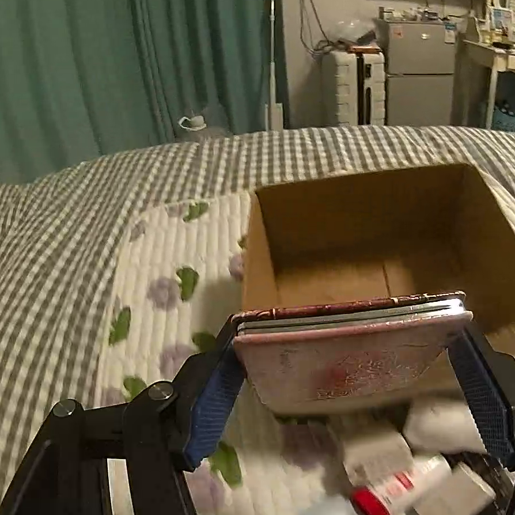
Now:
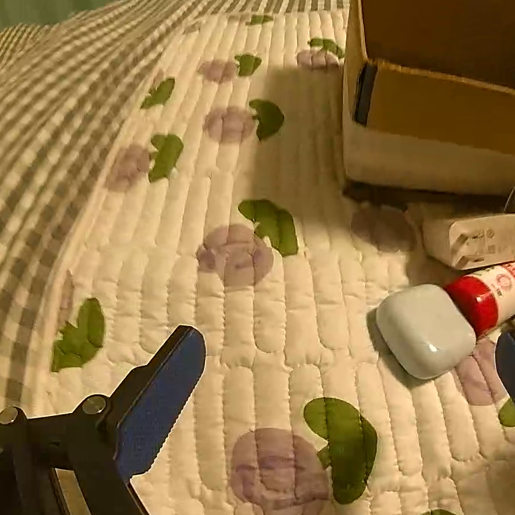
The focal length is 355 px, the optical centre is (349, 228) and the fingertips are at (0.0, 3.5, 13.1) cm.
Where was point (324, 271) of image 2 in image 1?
[260, 494]
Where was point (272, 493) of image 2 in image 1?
out of view
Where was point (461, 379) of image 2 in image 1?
out of view
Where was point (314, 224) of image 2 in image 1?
[252, 454]
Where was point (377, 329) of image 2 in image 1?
out of view
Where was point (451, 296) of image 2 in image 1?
[353, 505]
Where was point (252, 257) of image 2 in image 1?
[210, 490]
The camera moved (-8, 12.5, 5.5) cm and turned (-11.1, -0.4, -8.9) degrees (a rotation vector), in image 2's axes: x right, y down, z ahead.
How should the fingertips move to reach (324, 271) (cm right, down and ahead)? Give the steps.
Match in image 1: (260, 494)
Lens distortion: too large to triangulate
Depth by eye ≈ 19.2 cm
Right of the camera = (x − centre x) × depth / focal length = (324 − 349) × 19.2 / 355 = -1.4 cm
Down from the camera = (y − centre y) × depth / focal length = (271 − 228) × 19.2 / 355 = 2.3 cm
From the fingertips = (right, down, depth) − fingertips = (-1.4, 2.3, 19.2) − (0.0, 3.5, 13.1) = (-1.4, -1.2, 6.1) cm
If I closed now, would that point be between the fingertips? no
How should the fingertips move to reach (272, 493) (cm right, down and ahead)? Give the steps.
Match in image 1: out of view, so can't triangulate
Depth by eye ≈ 11.9 cm
Right of the camera ≈ -3.3 cm
Down from the camera ≈ 11.4 cm
From the fingertips = (right, down, depth) − fingertips = (-3.3, 11.4, 11.9) − (0.0, 3.5, 13.1) = (-3.3, 7.9, -1.2) cm
If I closed now, would that point be between the fingertips? no
